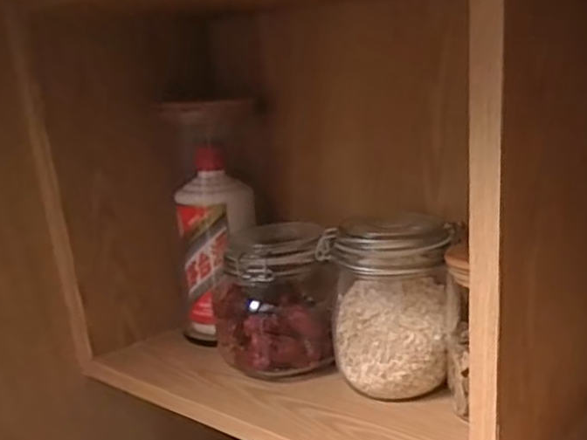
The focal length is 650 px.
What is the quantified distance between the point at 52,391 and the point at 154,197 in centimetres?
20.9

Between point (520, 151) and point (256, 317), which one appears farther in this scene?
point (256, 317)

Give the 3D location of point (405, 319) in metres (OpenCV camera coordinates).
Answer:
(0.094, 0.084, 0.530)

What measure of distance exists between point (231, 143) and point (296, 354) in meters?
0.227

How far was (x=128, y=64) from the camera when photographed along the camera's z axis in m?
0.662

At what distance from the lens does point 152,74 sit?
67.2cm

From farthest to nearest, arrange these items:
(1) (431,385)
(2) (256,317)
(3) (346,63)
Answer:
(3) (346,63) > (2) (256,317) > (1) (431,385)

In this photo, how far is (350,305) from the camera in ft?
1.824

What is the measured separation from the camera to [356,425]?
477mm

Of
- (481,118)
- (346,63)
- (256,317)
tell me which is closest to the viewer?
(481,118)

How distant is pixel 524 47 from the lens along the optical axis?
12.31 inches

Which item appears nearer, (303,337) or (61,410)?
(303,337)

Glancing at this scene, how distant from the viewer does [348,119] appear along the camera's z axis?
0.621 metres

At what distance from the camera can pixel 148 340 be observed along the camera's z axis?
682mm

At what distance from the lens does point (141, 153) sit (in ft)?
2.188

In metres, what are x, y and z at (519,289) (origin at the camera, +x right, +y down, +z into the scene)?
(0.123, 0.037, 0.338)

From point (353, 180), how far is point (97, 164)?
23.1 cm

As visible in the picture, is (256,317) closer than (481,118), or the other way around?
(481,118)

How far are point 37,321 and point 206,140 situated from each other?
9.01 inches

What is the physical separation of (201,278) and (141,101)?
6.91 inches

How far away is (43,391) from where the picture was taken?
63.4cm

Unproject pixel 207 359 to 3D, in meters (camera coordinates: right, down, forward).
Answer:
(-0.081, 0.135, 0.632)

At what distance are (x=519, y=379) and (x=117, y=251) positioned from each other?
1.436 feet
